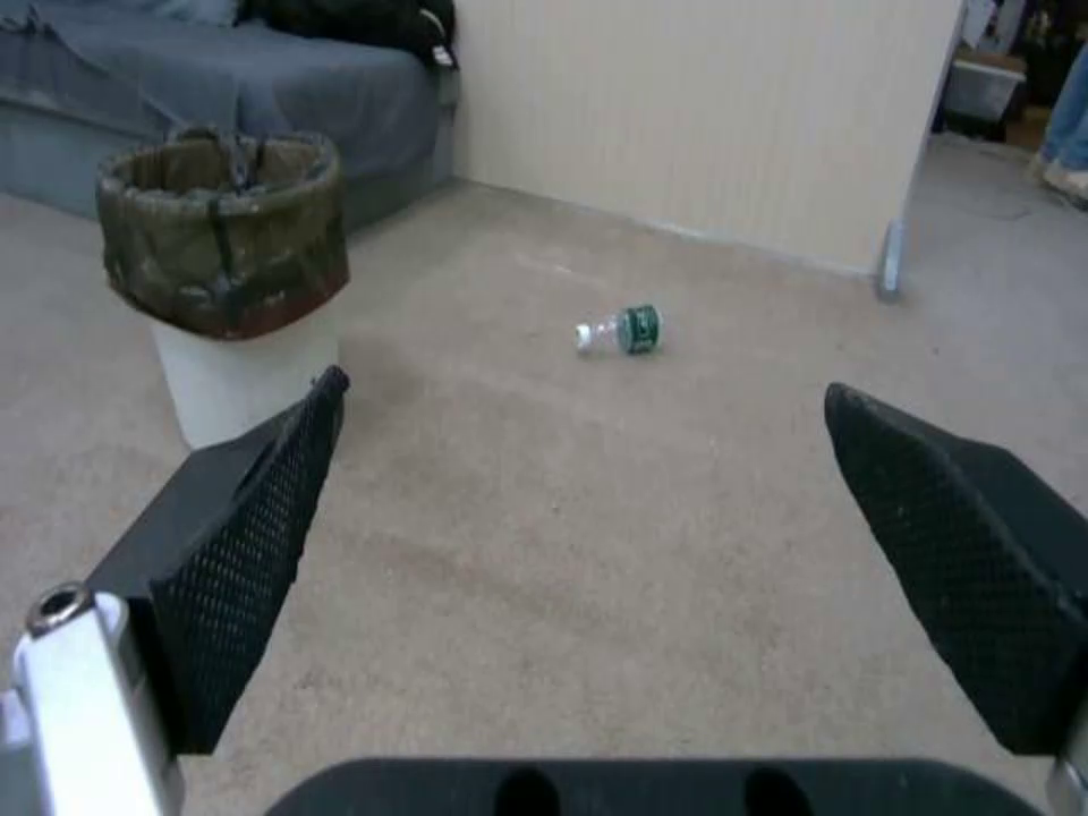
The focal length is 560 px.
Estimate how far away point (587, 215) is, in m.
1.558
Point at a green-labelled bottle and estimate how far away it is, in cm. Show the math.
Pixel: (621, 331)
Endpoints: (574, 339), (661, 326)
Apparent size = √((661 − 574)² + (339 − 326)²) = 88 px
Physical size ≈ 15.3 cm
Distance from the camera = focal length × physical size / apparent size = 560 × 15.3 / 88 = 97.4 cm
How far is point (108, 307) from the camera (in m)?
0.952
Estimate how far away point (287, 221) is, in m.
0.590
